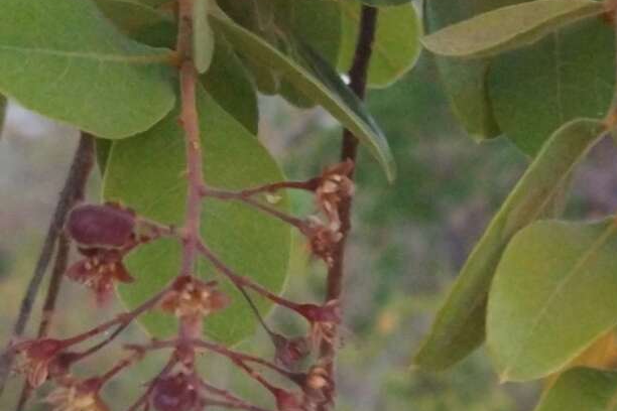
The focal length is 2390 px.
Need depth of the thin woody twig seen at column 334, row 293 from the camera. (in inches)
20 inches.

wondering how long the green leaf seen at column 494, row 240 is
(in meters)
0.06 meters.

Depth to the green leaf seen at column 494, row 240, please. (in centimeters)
49 centimeters.

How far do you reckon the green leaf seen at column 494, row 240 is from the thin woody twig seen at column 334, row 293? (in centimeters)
4 centimeters.

